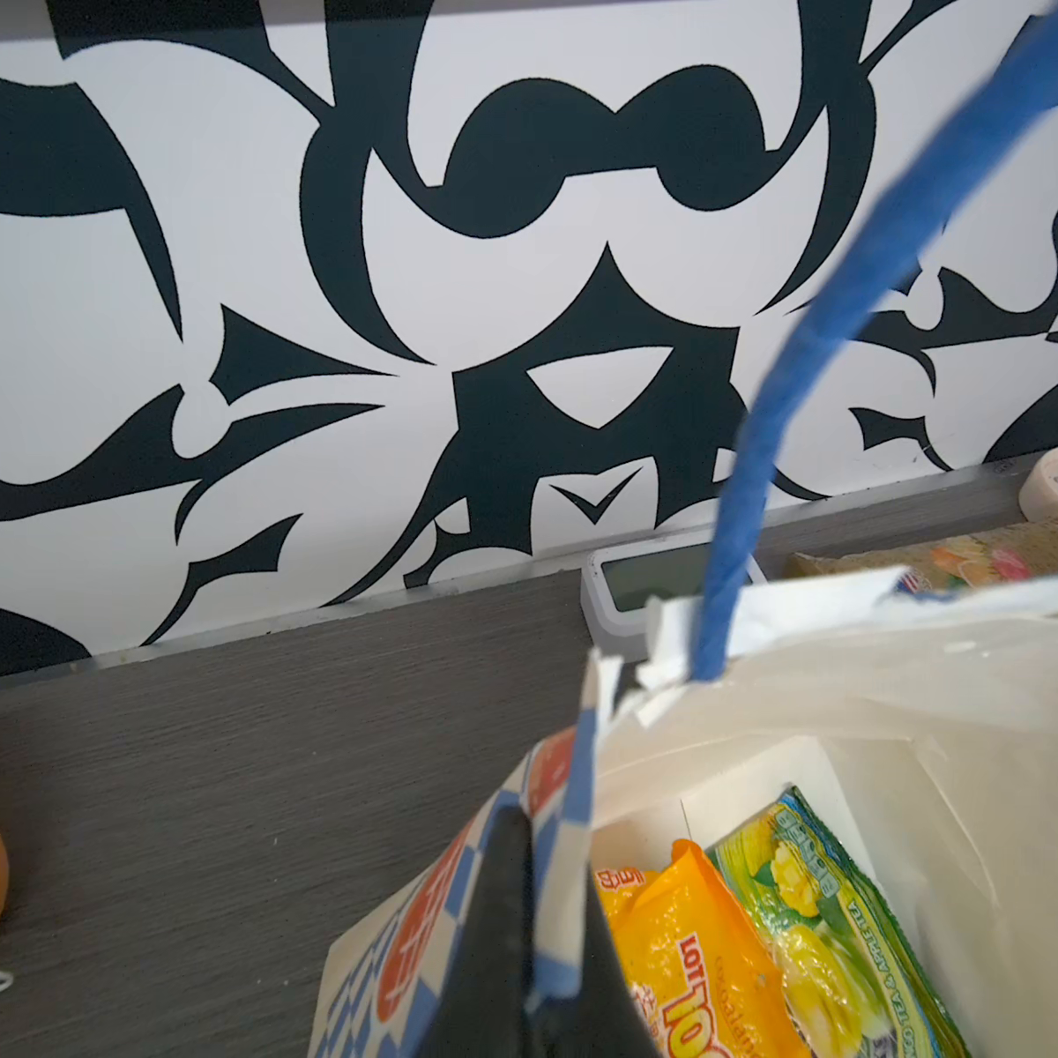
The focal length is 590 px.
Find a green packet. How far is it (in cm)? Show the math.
Location: (856, 989)
Endpoints: (784, 975), (891, 915)
Size in the image = sqrt((891 - 784)**2 + (975 - 915)**2) = 123 px
Real size ~ 5.4 cm
Depth = focal length * real size / size in the image = 590 * 5.4 / 123 = 25.9 cm
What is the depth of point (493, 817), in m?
0.092
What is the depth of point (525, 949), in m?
0.067
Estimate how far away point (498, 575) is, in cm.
56.1
